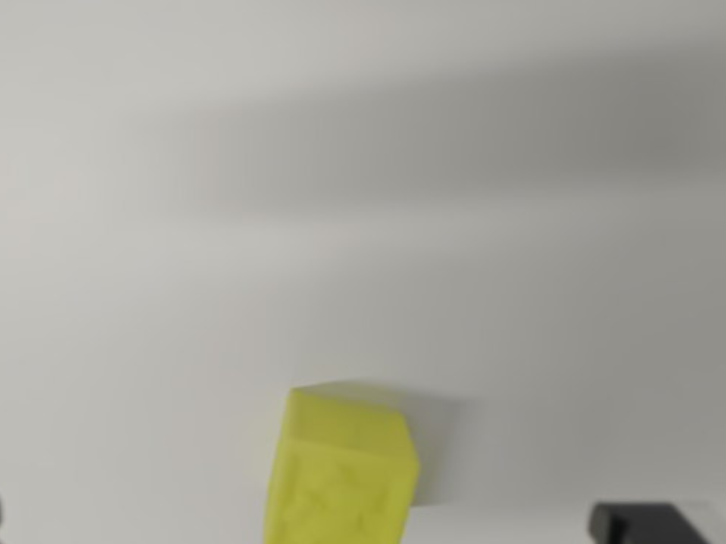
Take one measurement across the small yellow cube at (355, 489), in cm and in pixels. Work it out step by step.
True size: about 5.6 cm
Edges: (273, 473), (410, 501)
Size in pixels = sqrt((410 - 273)^2 + (501 - 473)^2) = 140 px
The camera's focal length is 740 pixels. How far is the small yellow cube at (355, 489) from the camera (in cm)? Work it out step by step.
Depth = focal length * true size / size in pixels = 740 * 5.6 / 140 = 29.6 cm
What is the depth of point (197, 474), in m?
0.35
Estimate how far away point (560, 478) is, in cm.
35.2
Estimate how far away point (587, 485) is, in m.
0.35
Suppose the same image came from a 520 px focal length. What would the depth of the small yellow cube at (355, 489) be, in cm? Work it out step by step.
Depth = focal length * true size / size in pixels = 520 * 5.6 / 140 = 20.8 cm
